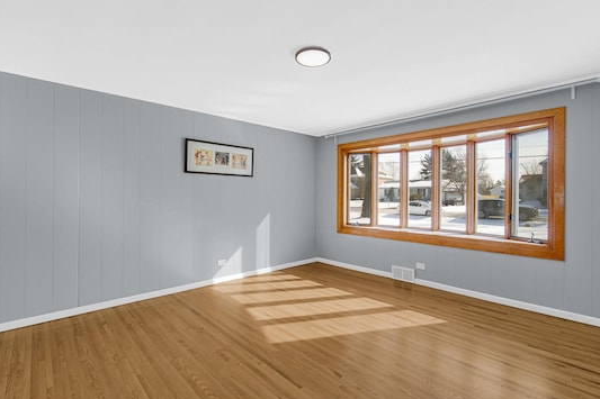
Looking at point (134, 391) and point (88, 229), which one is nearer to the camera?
point (134, 391)

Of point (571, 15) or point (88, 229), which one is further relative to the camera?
point (88, 229)

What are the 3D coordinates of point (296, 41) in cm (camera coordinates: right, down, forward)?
(-2, -126, 252)

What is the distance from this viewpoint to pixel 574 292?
131 inches

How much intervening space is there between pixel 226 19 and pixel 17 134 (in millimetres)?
2581

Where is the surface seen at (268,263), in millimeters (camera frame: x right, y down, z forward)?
(-549, 1129, 5509)

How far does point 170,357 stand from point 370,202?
423 centimetres

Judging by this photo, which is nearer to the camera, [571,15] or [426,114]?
[571,15]

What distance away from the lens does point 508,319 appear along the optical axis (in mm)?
3354

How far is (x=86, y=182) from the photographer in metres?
3.59

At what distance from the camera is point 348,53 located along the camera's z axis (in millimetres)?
2728

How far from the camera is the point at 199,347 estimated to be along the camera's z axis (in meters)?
2.78

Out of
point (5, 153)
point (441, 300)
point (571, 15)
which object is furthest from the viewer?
point (441, 300)

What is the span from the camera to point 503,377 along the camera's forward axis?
90.4 inches

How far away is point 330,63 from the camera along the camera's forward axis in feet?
9.63

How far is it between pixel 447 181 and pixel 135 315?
15.1ft

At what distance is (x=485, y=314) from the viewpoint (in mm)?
3515

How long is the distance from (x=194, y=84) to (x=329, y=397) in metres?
3.27

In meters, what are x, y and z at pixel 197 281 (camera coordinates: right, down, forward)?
(-1.48, 1.19, 4.54)

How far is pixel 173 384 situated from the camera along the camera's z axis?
7.34 ft

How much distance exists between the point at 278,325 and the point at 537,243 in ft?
10.5

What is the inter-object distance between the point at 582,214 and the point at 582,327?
116 cm

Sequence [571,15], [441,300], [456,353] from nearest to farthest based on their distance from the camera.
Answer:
[571,15], [456,353], [441,300]
